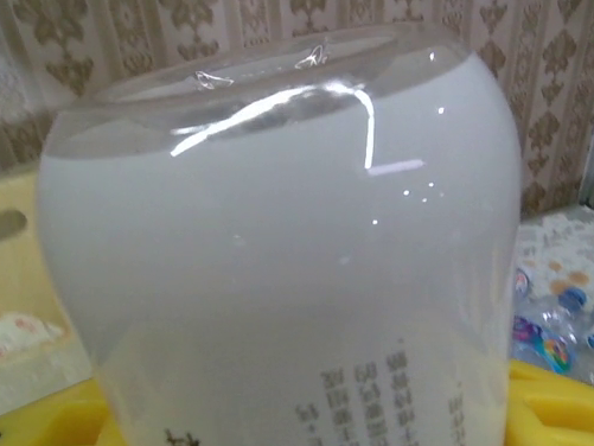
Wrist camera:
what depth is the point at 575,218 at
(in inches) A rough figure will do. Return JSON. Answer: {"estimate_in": 33}
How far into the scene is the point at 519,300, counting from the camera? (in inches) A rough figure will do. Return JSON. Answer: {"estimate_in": 26}
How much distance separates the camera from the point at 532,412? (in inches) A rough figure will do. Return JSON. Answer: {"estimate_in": 3}
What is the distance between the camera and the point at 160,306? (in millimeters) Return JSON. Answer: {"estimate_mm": 52}
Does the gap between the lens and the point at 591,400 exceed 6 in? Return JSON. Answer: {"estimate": false}
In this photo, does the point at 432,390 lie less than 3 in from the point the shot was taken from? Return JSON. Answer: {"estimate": true}
